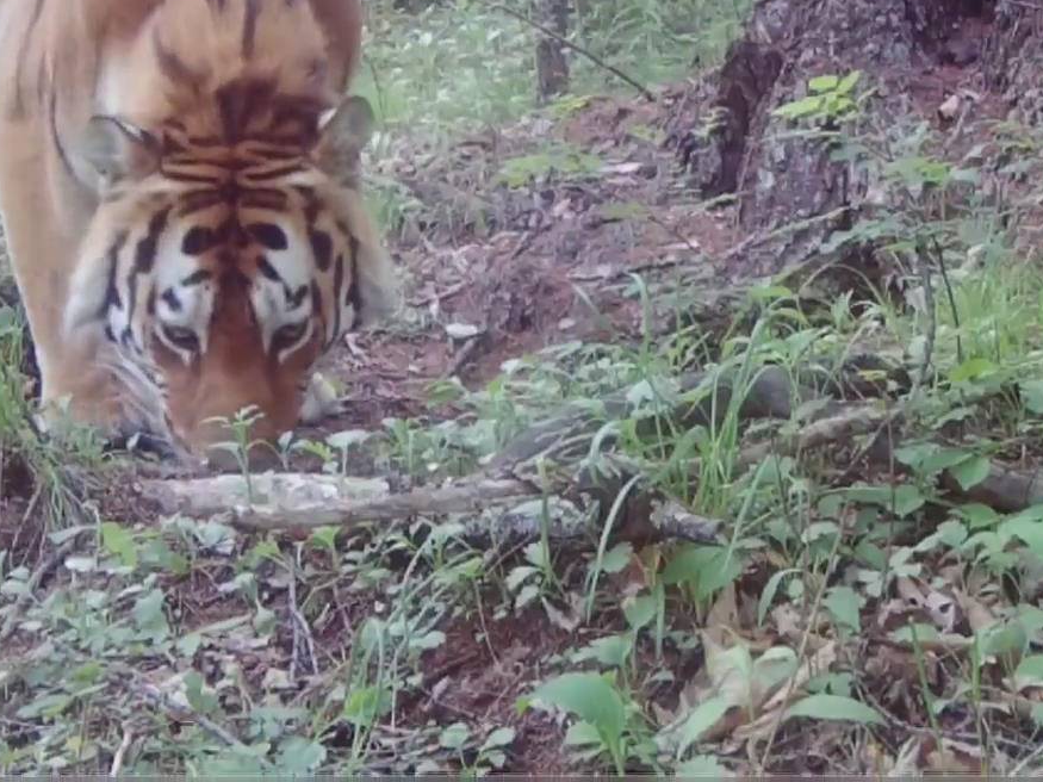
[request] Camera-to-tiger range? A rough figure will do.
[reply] Around 3.1 m.
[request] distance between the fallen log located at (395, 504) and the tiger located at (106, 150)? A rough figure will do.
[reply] It's about 0.6 m.
